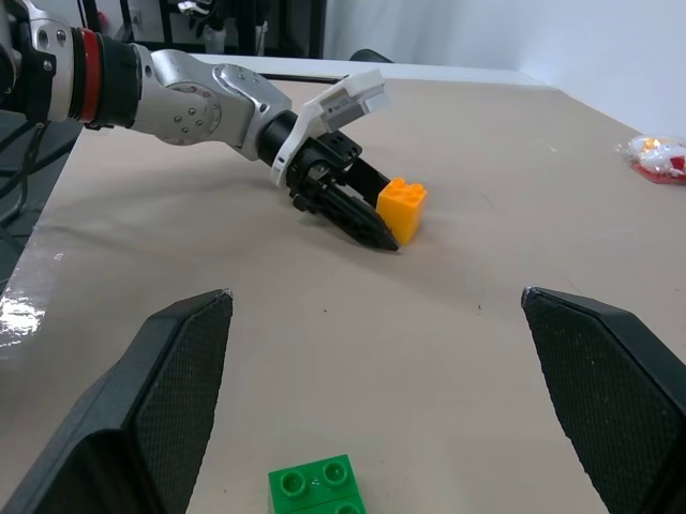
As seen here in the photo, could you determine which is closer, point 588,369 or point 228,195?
point 588,369

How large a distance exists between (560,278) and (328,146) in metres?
0.215

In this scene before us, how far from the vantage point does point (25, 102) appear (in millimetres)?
262

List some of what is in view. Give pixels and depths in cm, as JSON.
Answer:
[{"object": "green cube", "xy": [316, 487], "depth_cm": 16.4}]

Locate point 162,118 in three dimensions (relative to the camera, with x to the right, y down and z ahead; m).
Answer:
(-0.129, -0.102, 0.311)

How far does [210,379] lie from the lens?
0.085 metres

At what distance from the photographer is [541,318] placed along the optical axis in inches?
3.72

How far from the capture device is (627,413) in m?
0.068

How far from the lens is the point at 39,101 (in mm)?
265

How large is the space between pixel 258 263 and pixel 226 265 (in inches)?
0.90

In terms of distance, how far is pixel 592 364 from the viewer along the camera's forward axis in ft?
0.251

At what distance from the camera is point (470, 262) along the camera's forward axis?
34.2 cm

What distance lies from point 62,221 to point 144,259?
84mm

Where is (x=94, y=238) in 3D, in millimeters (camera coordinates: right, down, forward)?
(-181, -14, 314)

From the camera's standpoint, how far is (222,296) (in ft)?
0.314

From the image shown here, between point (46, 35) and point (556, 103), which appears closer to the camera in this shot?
point (46, 35)

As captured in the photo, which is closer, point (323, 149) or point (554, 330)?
point (554, 330)

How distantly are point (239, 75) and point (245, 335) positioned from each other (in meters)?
0.217
